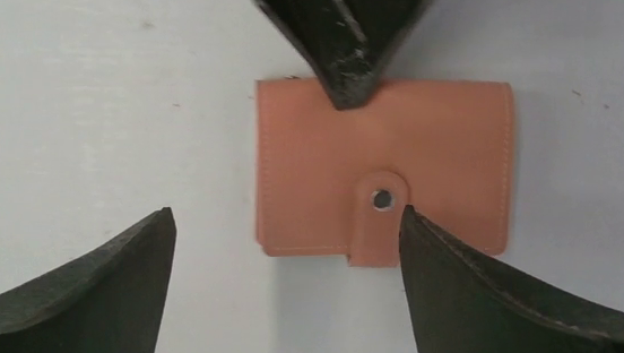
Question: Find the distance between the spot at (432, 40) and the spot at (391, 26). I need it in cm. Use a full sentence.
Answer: The 3D distance between the spot at (432, 40) and the spot at (391, 26) comes to 6.2cm.

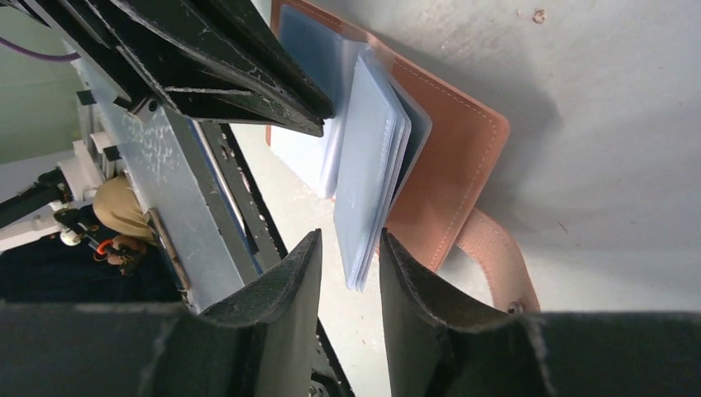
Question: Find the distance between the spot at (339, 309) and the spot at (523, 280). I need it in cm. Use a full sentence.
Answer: The 3D distance between the spot at (339, 309) and the spot at (523, 280) comes to 18.0cm.

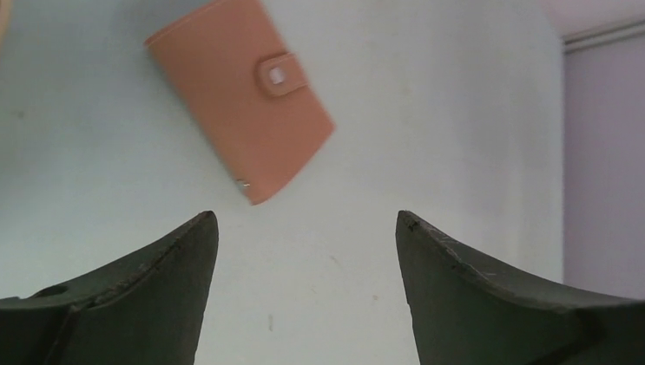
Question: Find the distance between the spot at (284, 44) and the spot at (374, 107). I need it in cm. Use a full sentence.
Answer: The 3D distance between the spot at (284, 44) and the spot at (374, 107) comes to 11.4cm.

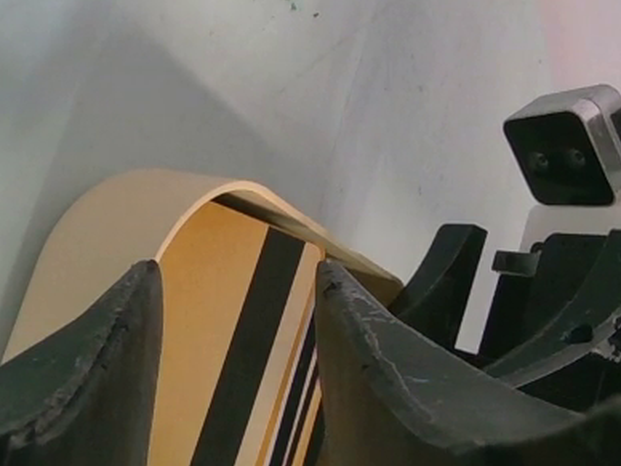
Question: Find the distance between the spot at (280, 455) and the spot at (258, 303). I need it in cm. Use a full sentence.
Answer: The 3D distance between the spot at (280, 455) and the spot at (258, 303) comes to 6.5cm.

